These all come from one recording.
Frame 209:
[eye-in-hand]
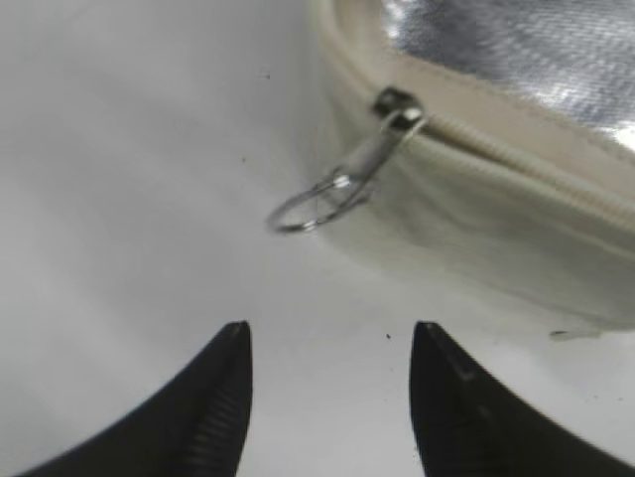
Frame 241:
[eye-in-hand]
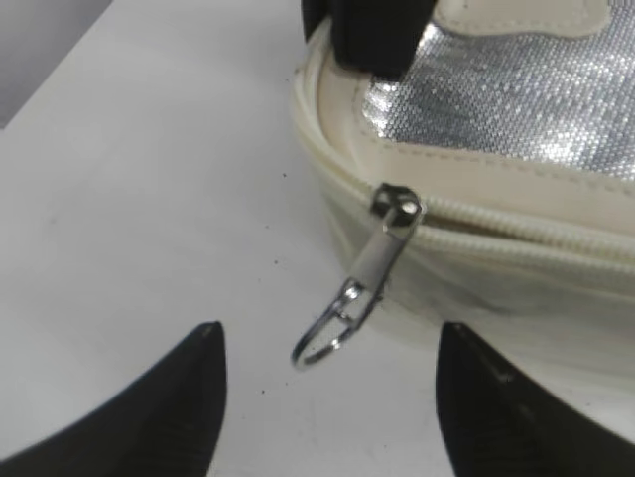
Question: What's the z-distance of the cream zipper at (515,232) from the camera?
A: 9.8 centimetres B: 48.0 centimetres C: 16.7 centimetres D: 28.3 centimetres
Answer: A

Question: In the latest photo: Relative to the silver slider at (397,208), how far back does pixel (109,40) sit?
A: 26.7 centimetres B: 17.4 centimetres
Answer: A

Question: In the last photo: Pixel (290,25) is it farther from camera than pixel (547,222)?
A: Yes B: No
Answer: A

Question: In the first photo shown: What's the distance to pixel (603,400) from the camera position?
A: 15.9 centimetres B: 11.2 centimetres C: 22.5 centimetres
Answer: C

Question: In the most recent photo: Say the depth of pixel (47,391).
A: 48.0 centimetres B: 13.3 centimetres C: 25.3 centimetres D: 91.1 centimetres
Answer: C

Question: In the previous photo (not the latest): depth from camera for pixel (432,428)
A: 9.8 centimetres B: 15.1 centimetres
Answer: A

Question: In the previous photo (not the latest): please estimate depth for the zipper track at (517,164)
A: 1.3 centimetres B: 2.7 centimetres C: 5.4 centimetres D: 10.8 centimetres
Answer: D

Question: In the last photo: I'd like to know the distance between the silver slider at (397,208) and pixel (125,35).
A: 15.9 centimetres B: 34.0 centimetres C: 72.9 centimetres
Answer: B

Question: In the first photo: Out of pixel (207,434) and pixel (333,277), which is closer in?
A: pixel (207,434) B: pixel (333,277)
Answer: A

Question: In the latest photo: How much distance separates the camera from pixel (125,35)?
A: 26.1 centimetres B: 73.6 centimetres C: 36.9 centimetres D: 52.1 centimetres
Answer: C

